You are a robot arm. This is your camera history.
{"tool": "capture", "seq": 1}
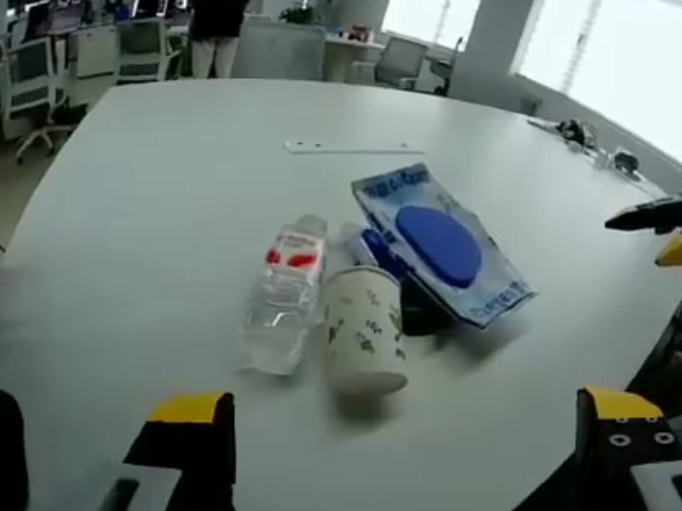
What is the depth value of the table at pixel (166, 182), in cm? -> Depth: 44.2 centimetres.
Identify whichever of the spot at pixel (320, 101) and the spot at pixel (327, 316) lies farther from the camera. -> The spot at pixel (320, 101), by depth.
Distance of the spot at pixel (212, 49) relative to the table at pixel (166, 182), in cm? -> Roughly 234.7 centimetres in a straight line.
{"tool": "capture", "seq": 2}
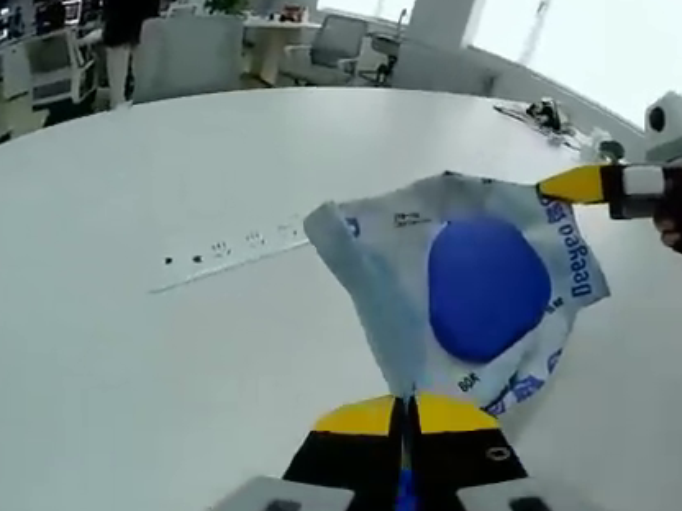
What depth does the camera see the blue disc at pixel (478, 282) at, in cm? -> Roughly 16.2 centimetres from the viewpoint.
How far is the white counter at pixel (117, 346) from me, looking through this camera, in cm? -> Its depth is about 25.4 centimetres.
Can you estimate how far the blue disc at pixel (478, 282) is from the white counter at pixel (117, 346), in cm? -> roughly 29.3 centimetres
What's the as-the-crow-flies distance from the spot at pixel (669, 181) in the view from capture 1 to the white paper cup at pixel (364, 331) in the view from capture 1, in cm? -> Roughly 246.3 centimetres in a straight line.
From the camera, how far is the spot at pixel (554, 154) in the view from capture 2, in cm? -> It's about 91.0 centimetres away.
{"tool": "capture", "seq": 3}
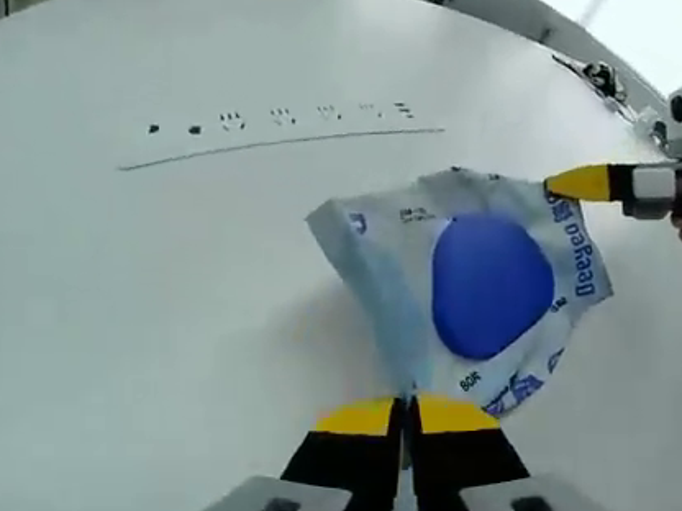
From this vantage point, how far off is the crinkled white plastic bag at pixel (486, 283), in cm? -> It's 15.4 centimetres away.
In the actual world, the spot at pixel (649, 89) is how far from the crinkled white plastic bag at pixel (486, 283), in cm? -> That's roughly 227.8 centimetres.
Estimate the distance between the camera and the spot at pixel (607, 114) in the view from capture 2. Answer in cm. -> 155.3 centimetres, roughly.
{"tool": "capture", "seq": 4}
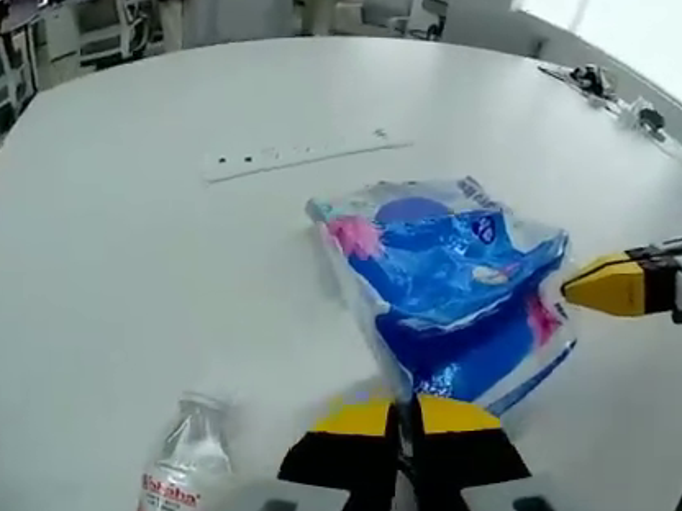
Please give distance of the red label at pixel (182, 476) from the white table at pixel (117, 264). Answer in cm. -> Around 22.5 centimetres, point to point.
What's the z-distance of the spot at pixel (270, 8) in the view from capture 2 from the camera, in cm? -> 446.2 centimetres, roughly.
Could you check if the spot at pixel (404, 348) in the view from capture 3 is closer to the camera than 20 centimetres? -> Yes.
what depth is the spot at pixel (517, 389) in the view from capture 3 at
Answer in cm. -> Somewhere near 15.4 centimetres.
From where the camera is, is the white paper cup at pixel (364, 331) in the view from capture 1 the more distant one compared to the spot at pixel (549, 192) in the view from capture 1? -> No.
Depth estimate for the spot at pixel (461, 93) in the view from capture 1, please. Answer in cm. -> It's about 302.9 centimetres away.
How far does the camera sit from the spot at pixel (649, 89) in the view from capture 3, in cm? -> The camera is 125.1 centimetres from the spot at pixel (649, 89) in the view from capture 3.
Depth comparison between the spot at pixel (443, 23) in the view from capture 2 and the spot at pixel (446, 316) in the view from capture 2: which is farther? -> I think the spot at pixel (443, 23) in the view from capture 2.
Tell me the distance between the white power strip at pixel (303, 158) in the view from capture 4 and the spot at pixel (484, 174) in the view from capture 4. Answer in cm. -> Best guess: 25.1 centimetres.
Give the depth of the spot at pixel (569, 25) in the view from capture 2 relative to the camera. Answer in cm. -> The depth is 155.7 centimetres.
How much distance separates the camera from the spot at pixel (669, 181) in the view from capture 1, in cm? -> The depth is 143.9 centimetres.
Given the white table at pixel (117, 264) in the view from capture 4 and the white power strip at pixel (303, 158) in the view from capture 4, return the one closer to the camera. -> That's the white table.
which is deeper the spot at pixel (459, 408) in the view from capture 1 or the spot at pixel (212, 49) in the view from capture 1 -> The spot at pixel (212, 49) in the view from capture 1, by depth.
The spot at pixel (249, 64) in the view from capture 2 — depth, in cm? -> Somewhere near 386.5 centimetres.
